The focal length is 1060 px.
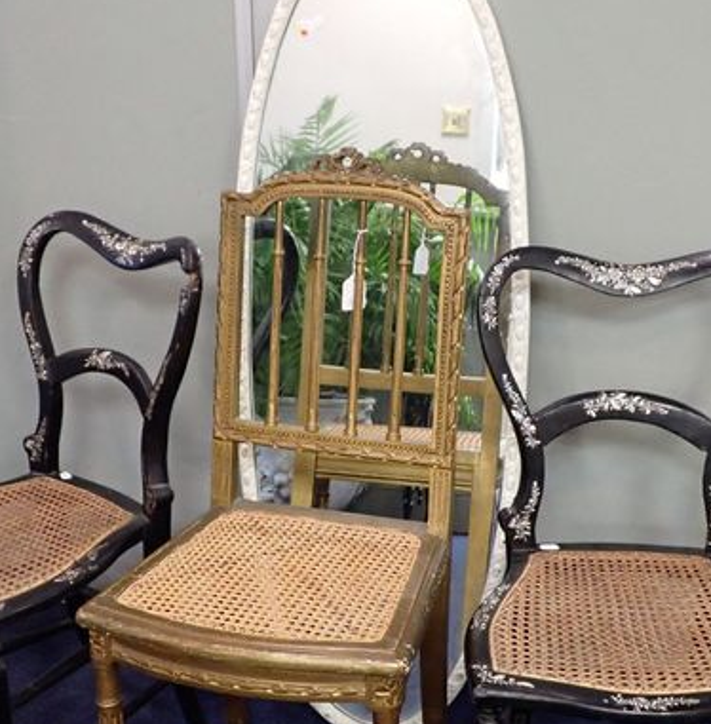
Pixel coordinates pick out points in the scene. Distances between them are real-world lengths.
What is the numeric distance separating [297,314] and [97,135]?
1.79 feet

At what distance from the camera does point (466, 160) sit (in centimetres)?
175

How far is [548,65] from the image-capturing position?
173 cm

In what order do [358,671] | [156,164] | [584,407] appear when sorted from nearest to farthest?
[358,671]
[584,407]
[156,164]

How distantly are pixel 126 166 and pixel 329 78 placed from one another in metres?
0.46

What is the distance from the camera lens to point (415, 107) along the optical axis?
176 centimetres

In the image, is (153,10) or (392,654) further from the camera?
(153,10)

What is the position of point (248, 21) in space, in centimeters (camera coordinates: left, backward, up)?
(19, -187, 59)

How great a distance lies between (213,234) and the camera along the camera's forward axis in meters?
2.00

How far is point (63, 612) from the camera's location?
2.28 metres

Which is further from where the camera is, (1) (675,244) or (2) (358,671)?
(1) (675,244)

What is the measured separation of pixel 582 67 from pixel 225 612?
1.02 meters

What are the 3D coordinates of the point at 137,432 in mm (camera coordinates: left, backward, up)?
(449, -2187, -145)

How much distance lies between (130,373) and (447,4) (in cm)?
81

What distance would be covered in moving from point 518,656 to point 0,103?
144cm

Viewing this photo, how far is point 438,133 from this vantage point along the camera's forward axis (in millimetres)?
1755

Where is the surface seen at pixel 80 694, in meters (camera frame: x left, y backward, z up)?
(0.54, -2.06, -0.65)

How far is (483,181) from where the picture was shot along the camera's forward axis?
5.75 ft

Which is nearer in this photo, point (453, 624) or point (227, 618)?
point (227, 618)

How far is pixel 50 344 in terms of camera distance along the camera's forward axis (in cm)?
195

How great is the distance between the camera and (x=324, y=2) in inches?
70.0

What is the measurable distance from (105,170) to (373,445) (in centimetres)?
79

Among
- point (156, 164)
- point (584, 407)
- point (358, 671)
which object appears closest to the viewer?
point (358, 671)
